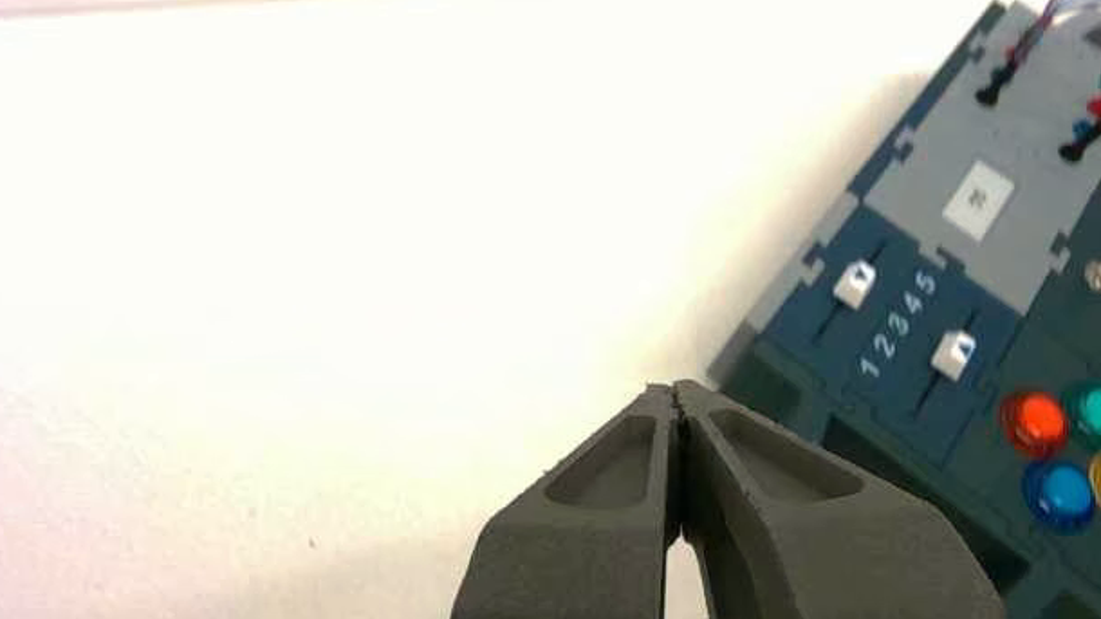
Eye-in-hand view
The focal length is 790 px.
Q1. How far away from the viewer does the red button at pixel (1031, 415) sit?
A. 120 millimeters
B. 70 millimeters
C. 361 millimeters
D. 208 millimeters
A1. C.

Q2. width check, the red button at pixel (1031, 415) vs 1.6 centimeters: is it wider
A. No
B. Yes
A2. B.

